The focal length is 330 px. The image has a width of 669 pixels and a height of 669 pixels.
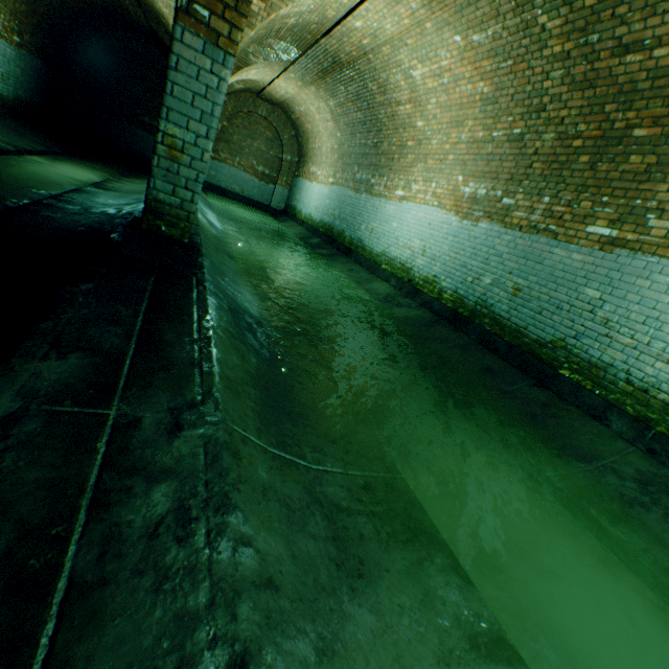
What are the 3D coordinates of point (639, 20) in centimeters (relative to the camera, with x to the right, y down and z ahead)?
(321, -331, 353)

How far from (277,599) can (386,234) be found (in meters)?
8.47

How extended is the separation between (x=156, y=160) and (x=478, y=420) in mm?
4012

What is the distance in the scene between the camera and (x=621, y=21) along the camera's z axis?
3654mm

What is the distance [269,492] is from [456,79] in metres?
7.43

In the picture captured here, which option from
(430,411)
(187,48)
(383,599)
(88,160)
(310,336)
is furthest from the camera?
(88,160)

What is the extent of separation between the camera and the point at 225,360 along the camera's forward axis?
206 centimetres

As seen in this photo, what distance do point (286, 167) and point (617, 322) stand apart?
16172 mm

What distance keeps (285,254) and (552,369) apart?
22.6 feet

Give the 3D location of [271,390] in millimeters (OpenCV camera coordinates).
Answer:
(-433, 383, 2289)

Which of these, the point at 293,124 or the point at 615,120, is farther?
the point at 293,124

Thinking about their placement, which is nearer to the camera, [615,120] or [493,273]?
[615,120]

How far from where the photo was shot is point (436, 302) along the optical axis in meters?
6.46

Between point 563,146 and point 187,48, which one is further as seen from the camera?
point 563,146

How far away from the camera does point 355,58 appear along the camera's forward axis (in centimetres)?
760

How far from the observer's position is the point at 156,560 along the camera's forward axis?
90cm

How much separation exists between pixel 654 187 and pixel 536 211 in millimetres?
1401

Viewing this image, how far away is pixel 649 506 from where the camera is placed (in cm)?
293

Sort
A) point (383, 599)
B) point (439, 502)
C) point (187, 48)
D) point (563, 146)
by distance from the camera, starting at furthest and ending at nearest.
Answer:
point (563, 146)
point (187, 48)
point (439, 502)
point (383, 599)

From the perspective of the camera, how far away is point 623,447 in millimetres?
3473

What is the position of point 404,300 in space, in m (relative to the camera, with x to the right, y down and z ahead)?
(1.45, -0.71, 6.98)

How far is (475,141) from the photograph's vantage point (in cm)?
618

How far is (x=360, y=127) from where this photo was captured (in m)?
10.0
